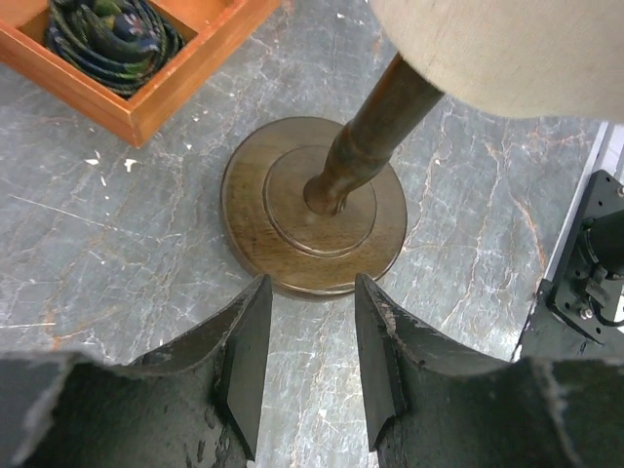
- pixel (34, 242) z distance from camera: 25.0 centimetres.
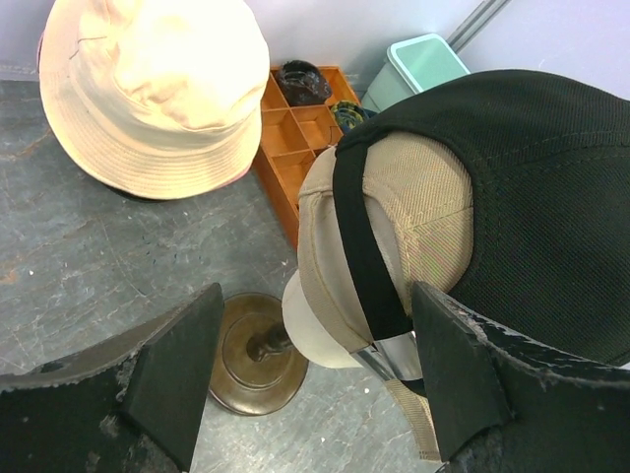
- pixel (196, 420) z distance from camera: 11.5 centimetres.
